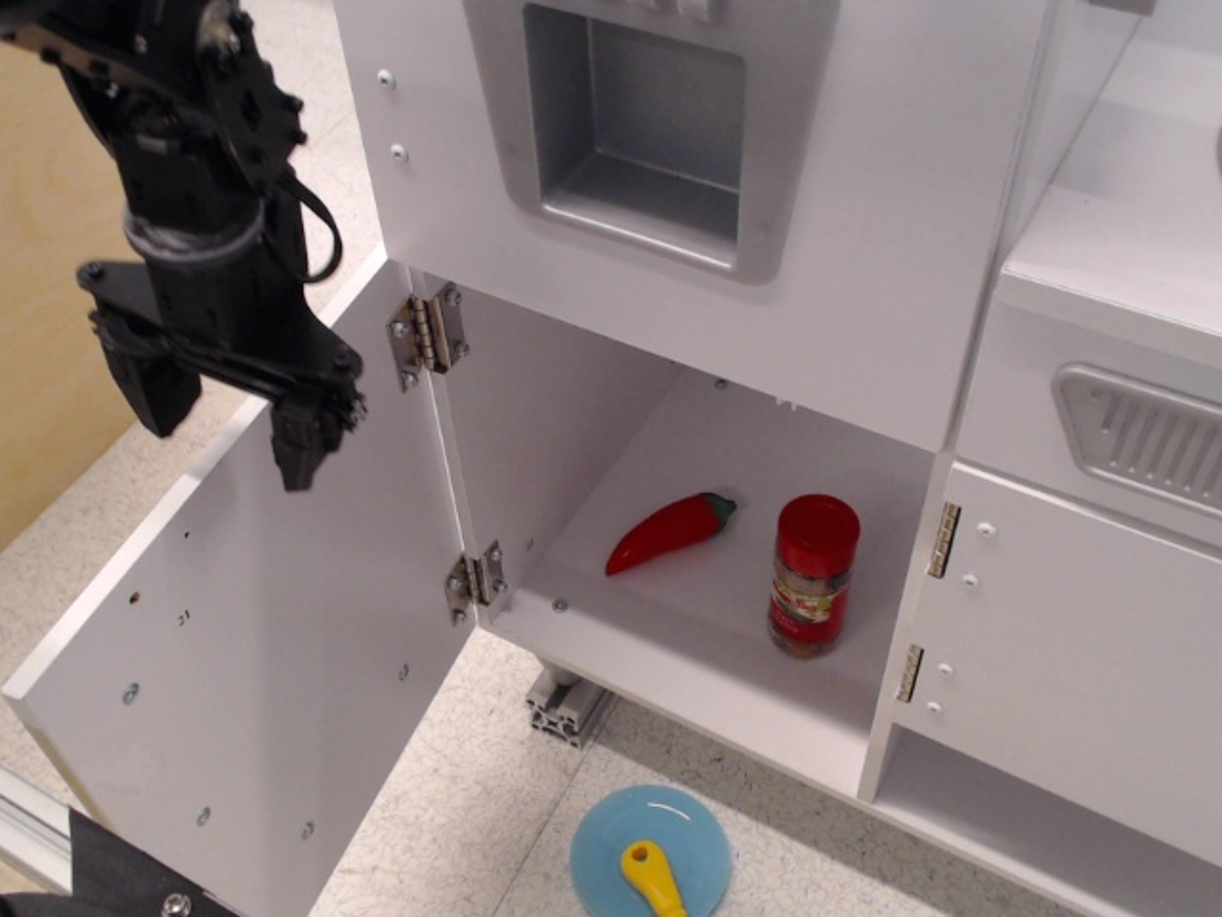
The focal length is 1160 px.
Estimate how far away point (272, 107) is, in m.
0.324
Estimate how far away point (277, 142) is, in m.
0.334
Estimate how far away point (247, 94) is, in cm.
30.7
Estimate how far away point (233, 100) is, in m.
0.301
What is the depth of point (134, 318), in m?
0.390
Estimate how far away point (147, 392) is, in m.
0.405
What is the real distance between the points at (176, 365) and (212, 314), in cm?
5.2
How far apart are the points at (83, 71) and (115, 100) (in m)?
0.018
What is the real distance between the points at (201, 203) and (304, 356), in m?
0.065
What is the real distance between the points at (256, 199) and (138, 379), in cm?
10.0
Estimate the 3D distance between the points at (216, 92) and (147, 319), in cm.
11.1
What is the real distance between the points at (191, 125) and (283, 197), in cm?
4.8
